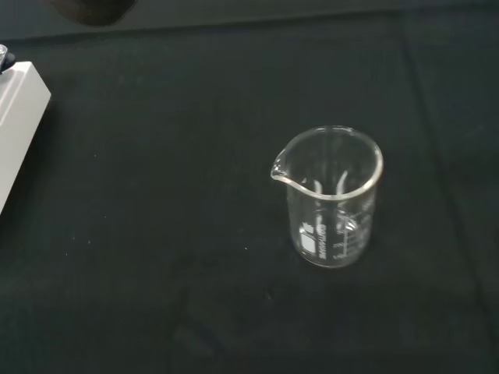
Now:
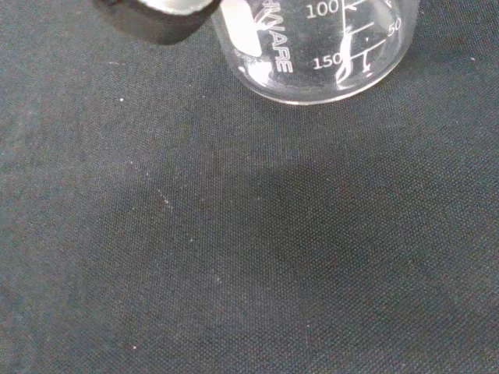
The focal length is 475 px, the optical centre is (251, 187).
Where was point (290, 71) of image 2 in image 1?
[320, 254]
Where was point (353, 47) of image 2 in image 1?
[343, 250]
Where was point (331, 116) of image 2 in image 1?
[333, 269]
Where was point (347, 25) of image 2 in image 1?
[342, 245]
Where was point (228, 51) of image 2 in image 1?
[297, 242]
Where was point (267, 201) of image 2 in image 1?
[307, 301]
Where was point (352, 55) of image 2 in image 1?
[342, 253]
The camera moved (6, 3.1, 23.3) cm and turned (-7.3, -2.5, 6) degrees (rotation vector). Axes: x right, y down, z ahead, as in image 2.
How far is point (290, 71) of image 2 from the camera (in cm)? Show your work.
In image 1: (320, 254)
Lens distortion: small
With the camera's turn undone = (320, 254) rotated by (7.3, 2.5, -6) degrees = (344, 185)
Shift in y = 185 - 71 = 114 px
Pixels from centre = 185 - 187 = -2 px
Depth = (focal length * move down - pixels from centre * move ahead) / shift = (475 * 3.1 - (-2) * 23.3) / 114 = (1472.5 - (-46.6)) / 114 = 1519.1 / 114 = 13.3 cm
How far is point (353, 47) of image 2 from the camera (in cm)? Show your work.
In image 1: (343, 250)
Lens distortion: small
With the camera's turn undone = (343, 250) rotated by (7.3, 2.5, -6) degrees = (367, 178)
Shift in y = 178 - 47 = 131 px
Pixels from centre = 178 - 187 = -9 px
Depth = (focal length * move down - pixels from centre * move ahead) / shift = (475 * 3.1 - (-9) * 23.3) / 131 = (1472.5 - (-209.7)) / 131 = 1682.2 / 131 = 12.8 cm
